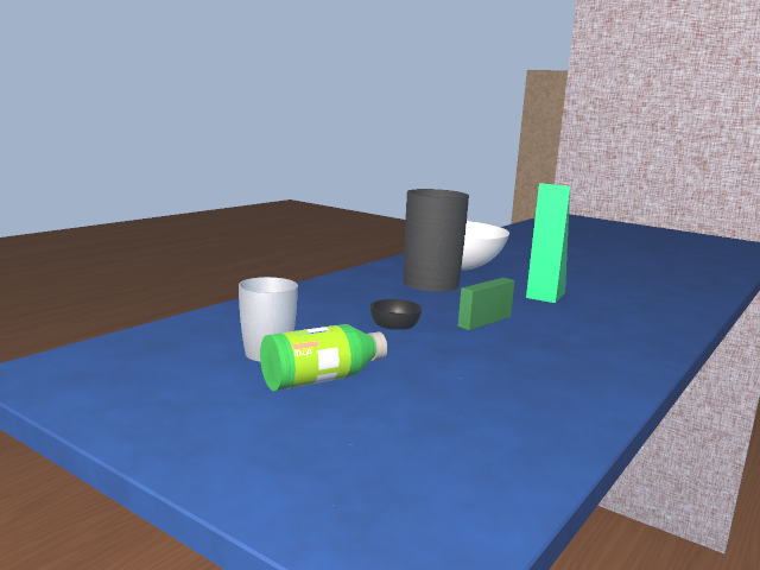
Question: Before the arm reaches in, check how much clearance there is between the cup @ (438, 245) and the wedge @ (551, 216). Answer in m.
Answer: 0.11 m

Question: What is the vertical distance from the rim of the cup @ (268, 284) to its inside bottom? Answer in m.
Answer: 0.08 m

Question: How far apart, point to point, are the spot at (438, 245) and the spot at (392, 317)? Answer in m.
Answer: 0.22 m

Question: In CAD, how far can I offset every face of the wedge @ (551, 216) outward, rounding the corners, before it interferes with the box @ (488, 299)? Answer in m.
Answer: 0.11 m

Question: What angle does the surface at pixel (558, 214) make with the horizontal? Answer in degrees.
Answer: 90 degrees

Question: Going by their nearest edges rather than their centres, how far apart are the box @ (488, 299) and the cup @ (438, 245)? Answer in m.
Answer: 0.12 m

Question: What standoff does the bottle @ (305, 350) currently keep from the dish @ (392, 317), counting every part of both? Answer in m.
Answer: 0.12 m

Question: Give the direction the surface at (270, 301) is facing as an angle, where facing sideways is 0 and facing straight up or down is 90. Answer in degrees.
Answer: 1 degree

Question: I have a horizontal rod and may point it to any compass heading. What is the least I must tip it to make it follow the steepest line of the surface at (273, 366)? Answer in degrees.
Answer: 90 degrees

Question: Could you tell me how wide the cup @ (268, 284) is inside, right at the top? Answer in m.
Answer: 0.06 m

